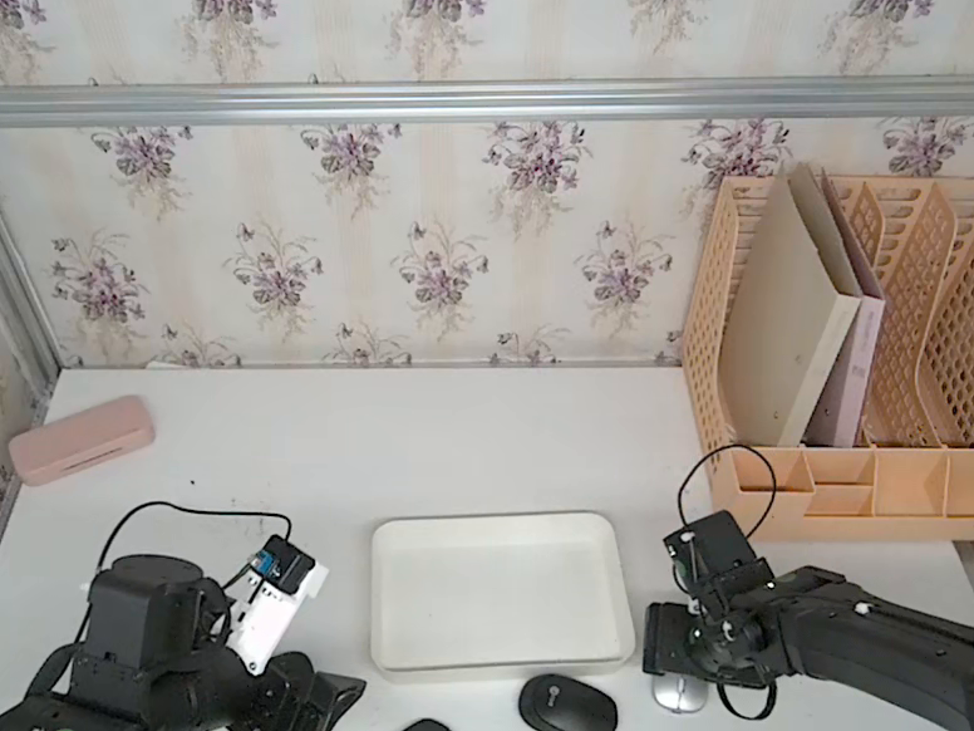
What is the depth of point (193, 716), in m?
0.605
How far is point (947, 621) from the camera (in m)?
0.577
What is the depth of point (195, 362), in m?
1.259
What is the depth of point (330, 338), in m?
1.235
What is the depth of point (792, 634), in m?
0.649
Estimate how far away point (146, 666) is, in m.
0.563
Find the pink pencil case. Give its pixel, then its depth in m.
(62, 445), 1.115 m
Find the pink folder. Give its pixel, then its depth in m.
(840, 420), 1.002 m
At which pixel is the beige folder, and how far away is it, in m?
(791, 294), 1.003 m
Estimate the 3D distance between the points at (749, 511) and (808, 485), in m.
0.068
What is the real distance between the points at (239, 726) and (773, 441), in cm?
66.9
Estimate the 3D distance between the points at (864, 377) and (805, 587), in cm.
35.0
